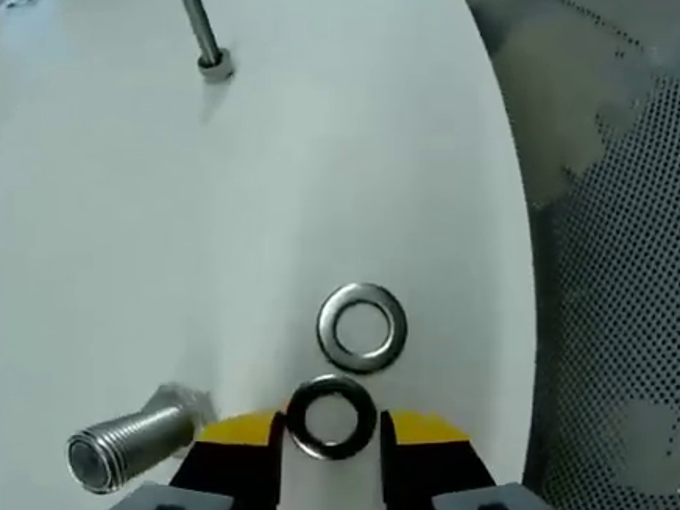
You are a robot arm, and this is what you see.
How far away does the spot at pixel (434, 220) sit from the point where this was shot? Use a full sentence.
Answer: In this image, the depth of the spot at pixel (434, 220) is roughly 5.7 inches.
How far away does the thick threaded stud @ (125, 445) sit from the point where this was shot? Use a full sentence.
Answer: In this image, the depth of the thick threaded stud @ (125, 445) is roughly 2.5 inches.
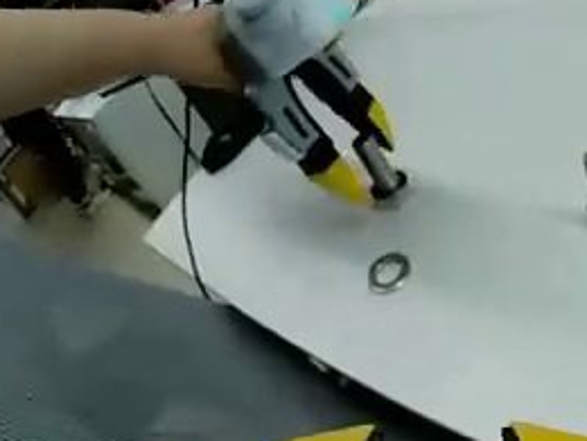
How far away does the short metal cylinder @ (380, 179) sit from the point where this was shot? Use a full sentence.
Answer: In this image, the depth of the short metal cylinder @ (380, 179) is roughly 15.7 inches.
How far away does the spot at pixel (488, 55) sit from the point where this was shot? Use a full sentence.
Answer: In this image, the depth of the spot at pixel (488, 55) is roughly 19.4 inches.
